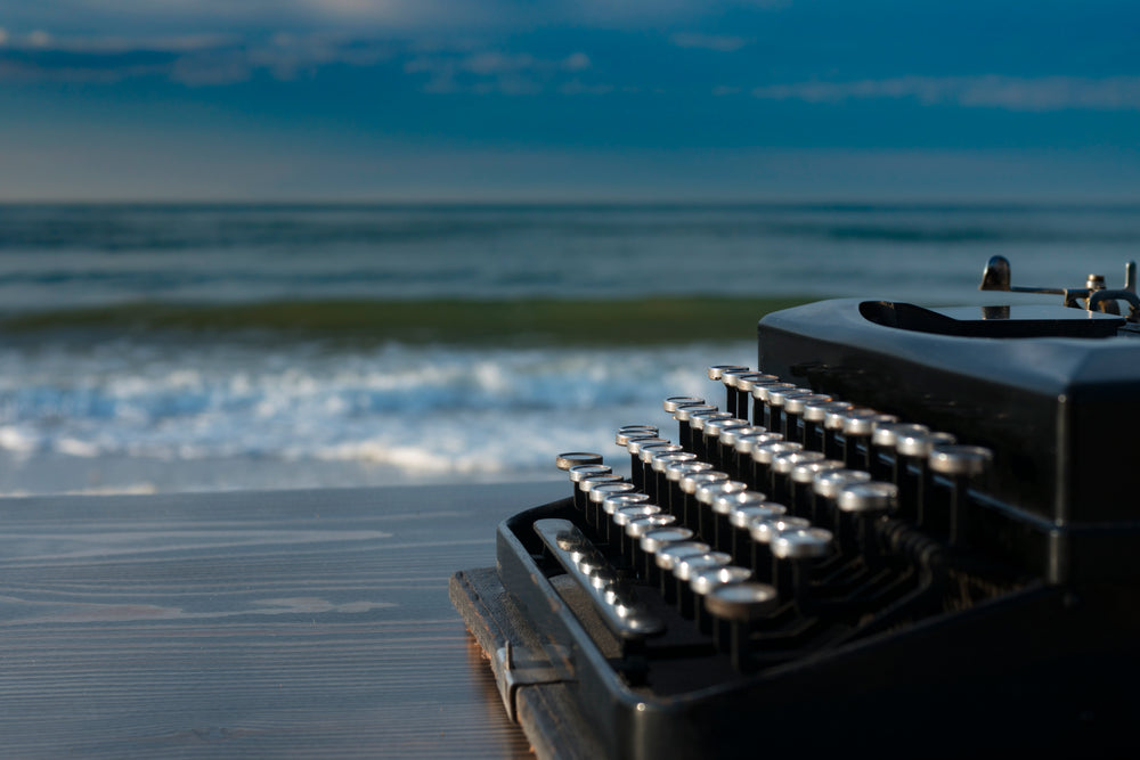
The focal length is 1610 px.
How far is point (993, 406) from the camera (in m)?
0.467
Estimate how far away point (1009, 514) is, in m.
0.459
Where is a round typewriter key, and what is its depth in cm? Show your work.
Position in the image: (960, 482)
Endpoints: (958, 545), (961, 446)
Apparent size = √((961 − 958)² + (545 − 446)²) = 99 px
Actual size ≈ 2.8 cm
Depth = focal length × actual size / apparent size = 1610 × 2.8 / 99 = 45.5 cm
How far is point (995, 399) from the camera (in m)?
0.466
